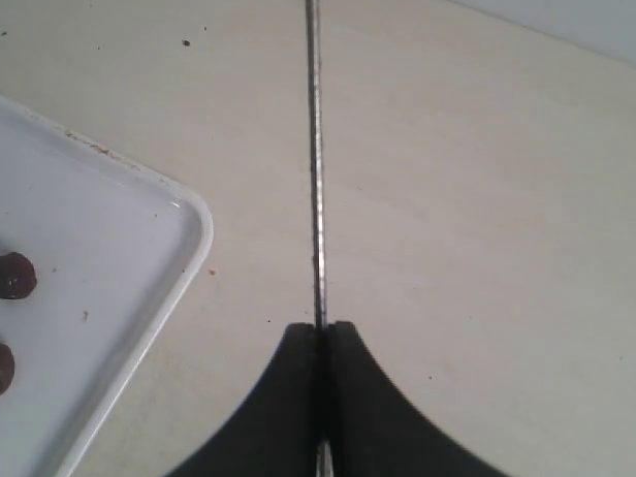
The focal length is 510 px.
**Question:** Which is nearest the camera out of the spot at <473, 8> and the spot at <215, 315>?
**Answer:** The spot at <215, 315>.

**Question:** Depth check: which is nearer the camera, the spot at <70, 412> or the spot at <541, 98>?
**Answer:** The spot at <70, 412>.

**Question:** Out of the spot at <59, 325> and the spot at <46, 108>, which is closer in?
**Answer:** The spot at <59, 325>.

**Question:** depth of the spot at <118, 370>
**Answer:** 26.4 cm.

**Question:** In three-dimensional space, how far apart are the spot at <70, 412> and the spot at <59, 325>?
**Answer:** 4.5 cm.

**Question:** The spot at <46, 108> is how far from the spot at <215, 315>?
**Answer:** 17.5 cm.

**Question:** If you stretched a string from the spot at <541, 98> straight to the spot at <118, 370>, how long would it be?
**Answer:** 29.8 cm.

